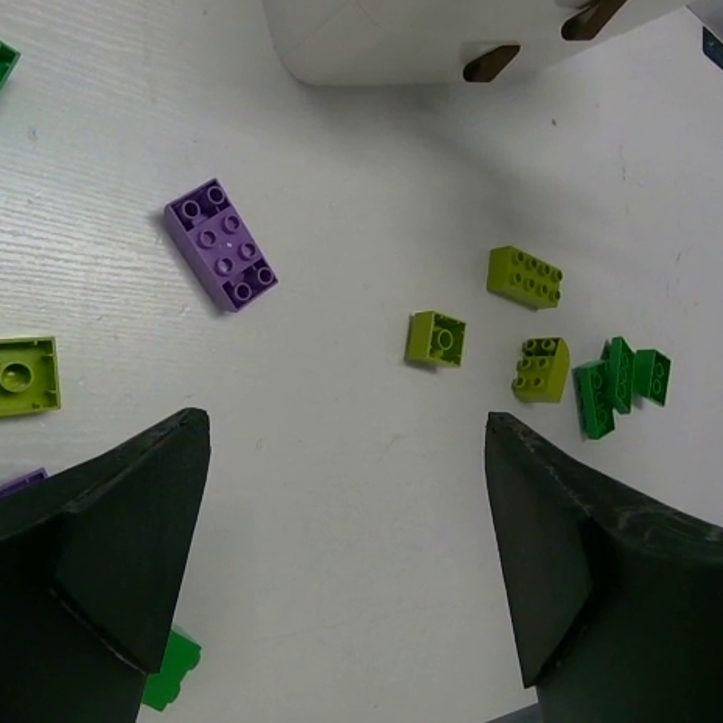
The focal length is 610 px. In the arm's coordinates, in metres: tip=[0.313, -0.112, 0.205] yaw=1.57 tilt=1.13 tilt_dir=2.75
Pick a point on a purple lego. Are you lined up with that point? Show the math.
Purple lego: pixel (216, 244)
Spot straight below the gripper: (110, 420)
Error right in the picture ≈ 0.042 m
Error up in the picture ≈ 0.090 m
Picture right, in the arm's axes = (cos(yaw), sin(yaw)) = (cos(1.57), sin(1.57)) = (0.001, 1.000)
Picture up, in the arm's axes = (-sin(yaw), cos(yaw)) = (-1.000, 0.001)
Move = error right × picture right + error up × picture up = 0.042 × (0.001, 1.000) + 0.090 × (-1.000, 0.001) = (-0.090, 0.042) m
Target = tip + move = (0.313, -0.112) + (-0.090, 0.042) = (0.223, -0.070) m
Length of the move = √((-0.090)² + 0.042²) = 0.099 m
Lined up (within 0.02 m)? 0.099 ≥ 0.02, so no
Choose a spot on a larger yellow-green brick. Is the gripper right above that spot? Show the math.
Larger yellow-green brick: pixel (521, 279)
Spot straight below the gripper: (110, 420)
Error right in the picture ≈ 0.278 m
Error up in the picture ≈ 0.105 m
Picture right, in the arm's axes = (cos(yaw), sin(yaw)) = (cos(1.57), sin(1.57)) = (0.001, 1.000)
Picture up, in the arm's axes = (-sin(yaw), cos(yaw)) = (-1.000, 0.001)
Move = error right × picture right + error up × picture up = 0.278 × (0.001, 1.000) + 0.105 × (-1.000, 0.001) = (-0.105, 0.278) m
Target = tip + move = (0.313, -0.112) + (-0.105, 0.278) = (0.208, 0.166) m
Length of the move = √((-0.105)² + 0.278²) = 0.297 m
Lined up (within 0.02 m)? 0.297 ≥ 0.02, so no
